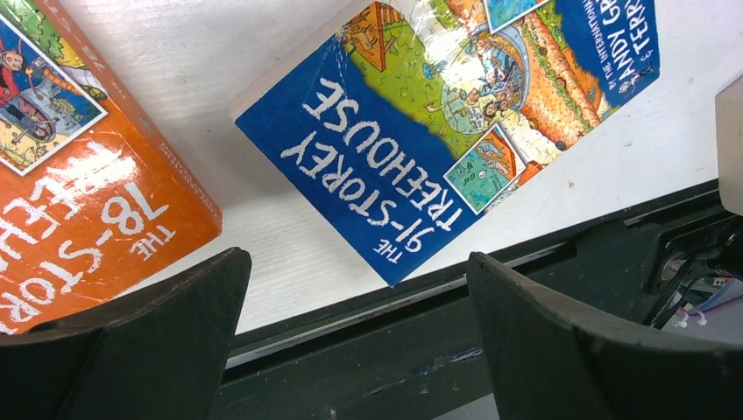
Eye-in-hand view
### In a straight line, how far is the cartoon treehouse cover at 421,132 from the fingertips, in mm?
70 mm.

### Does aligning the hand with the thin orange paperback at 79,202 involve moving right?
No.

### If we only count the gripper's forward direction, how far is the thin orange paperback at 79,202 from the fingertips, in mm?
12 mm.

